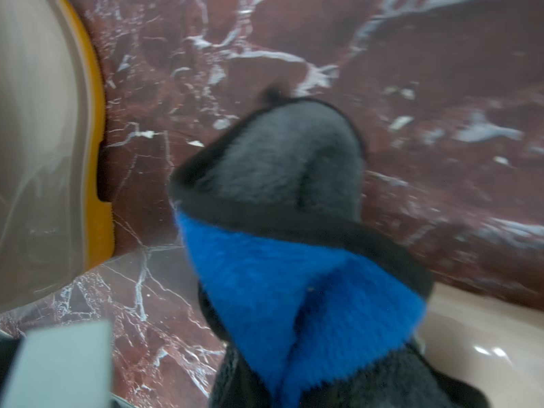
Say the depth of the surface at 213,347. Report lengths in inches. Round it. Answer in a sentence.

The camera is 9 inches from the surface at 213,347.

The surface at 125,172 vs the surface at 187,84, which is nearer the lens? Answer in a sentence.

Pretty sure it's the surface at 187,84.

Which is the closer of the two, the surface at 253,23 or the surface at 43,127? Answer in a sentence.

The surface at 253,23 sits closer.

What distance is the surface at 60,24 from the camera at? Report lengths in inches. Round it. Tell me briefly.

Maybe 7 inches.

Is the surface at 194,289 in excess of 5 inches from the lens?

Yes

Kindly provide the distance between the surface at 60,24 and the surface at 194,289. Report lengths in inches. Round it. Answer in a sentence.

It's about 9 inches.

